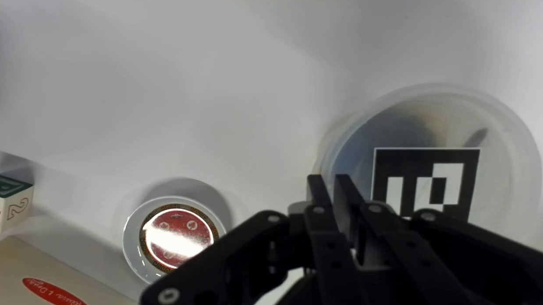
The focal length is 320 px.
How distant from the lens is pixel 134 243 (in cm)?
26.8

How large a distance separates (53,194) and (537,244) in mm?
410

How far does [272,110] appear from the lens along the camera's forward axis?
25.0cm

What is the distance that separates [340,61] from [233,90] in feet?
0.274

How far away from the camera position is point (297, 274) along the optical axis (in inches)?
10.97

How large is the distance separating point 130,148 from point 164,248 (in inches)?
3.51

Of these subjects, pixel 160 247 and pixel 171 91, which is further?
pixel 160 247

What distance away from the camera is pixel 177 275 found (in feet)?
0.298

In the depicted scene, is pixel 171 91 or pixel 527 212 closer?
pixel 171 91

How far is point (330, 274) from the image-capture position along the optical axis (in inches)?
3.29

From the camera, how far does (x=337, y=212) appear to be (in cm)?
15.8

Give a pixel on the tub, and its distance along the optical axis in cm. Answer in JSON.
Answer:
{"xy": [506, 166], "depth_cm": 25.7}

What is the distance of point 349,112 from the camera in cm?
25.0

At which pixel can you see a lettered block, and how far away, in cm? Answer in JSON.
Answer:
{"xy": [12, 205], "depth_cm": 24.2}

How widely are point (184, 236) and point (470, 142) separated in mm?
242

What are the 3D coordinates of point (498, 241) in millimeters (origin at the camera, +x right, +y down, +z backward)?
(74, 29, -105)

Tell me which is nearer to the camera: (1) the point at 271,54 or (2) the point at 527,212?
(1) the point at 271,54

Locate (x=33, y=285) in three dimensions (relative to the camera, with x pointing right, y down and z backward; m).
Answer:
(-0.183, 0.103, -0.247)

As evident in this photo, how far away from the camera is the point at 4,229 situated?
0.790 feet
